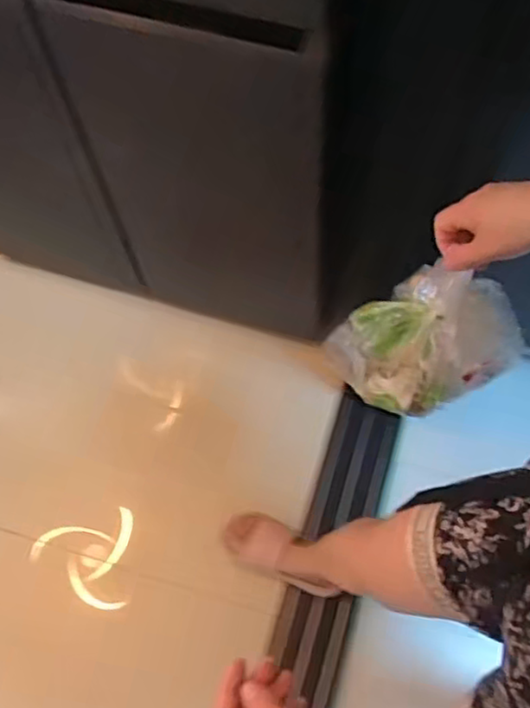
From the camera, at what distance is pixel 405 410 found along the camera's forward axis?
758 mm

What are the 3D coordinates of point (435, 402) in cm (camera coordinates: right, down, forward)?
(18.5, 5.2, 72.5)

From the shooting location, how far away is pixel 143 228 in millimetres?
1356

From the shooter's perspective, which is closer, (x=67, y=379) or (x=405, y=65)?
(x=405, y=65)

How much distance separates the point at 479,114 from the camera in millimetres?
892

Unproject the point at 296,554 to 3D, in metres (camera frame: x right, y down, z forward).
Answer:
(0.058, 0.362, 1.200)

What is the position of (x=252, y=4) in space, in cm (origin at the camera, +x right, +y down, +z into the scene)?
(-1.3, -39.8, 80.4)

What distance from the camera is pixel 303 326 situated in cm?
146.4

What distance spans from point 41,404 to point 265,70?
1997mm

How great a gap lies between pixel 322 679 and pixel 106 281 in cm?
104.3

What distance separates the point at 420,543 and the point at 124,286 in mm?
1148

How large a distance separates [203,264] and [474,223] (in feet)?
2.896

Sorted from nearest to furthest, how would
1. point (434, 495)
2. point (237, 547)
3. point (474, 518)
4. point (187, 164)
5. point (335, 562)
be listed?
point (474, 518)
point (434, 495)
point (335, 562)
point (187, 164)
point (237, 547)

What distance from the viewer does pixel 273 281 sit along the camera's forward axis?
1.383 m

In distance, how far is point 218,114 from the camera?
3.380 feet

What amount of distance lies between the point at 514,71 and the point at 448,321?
348 millimetres

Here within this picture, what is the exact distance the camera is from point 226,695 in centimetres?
47.0

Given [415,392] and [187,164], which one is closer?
[415,392]

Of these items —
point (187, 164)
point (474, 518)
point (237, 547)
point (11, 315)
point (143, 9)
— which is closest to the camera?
point (474, 518)

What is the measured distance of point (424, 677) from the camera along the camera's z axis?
1278 mm

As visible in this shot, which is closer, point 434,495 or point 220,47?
point 434,495

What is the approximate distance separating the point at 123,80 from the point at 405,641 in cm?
113.4

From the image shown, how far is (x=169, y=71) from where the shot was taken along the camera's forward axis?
96.6 centimetres
